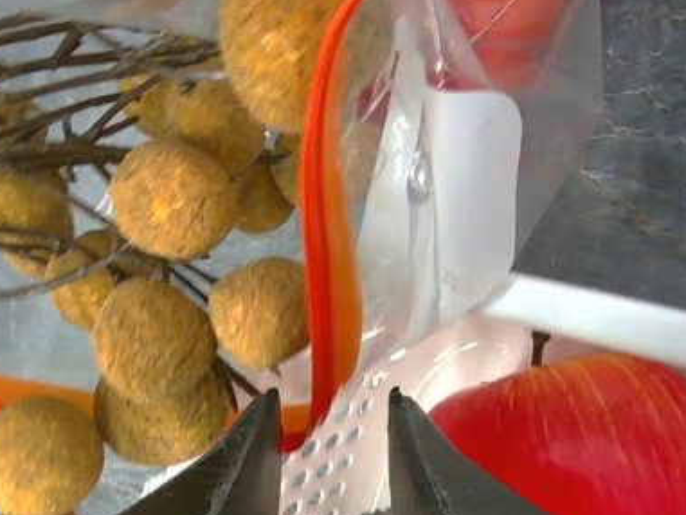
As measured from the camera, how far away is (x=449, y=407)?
0.17 meters

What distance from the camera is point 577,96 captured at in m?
0.21

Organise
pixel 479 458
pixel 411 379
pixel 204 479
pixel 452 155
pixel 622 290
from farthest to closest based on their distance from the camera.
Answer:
1. pixel 411 379
2. pixel 622 290
3. pixel 479 458
4. pixel 452 155
5. pixel 204 479

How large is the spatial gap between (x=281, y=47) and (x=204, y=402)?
0.221 feet

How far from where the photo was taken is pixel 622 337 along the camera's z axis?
12.7 centimetres

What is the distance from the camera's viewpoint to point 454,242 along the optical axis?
0.428ft

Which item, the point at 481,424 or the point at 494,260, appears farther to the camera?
the point at 481,424

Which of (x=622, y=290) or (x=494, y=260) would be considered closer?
(x=494, y=260)

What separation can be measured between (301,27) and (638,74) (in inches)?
5.13

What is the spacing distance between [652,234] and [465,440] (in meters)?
0.09

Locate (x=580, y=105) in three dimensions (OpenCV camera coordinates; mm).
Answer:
(70, -45, 212)

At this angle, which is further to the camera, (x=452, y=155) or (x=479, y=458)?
(x=479, y=458)

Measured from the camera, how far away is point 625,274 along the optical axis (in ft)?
0.68

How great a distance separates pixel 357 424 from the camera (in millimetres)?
223

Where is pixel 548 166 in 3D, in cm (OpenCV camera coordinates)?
(6.2, -2.7, 21.6)

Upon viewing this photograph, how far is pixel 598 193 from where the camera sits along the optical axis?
211 mm

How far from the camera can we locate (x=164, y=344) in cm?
12.8

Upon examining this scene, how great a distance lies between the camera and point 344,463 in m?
0.23

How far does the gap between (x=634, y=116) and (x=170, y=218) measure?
5.72 inches

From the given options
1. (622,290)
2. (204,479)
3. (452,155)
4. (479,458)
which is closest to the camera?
(204,479)

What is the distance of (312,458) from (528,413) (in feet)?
0.27

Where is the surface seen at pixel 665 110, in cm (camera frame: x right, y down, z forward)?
(9.1, -4.1, 20.1)
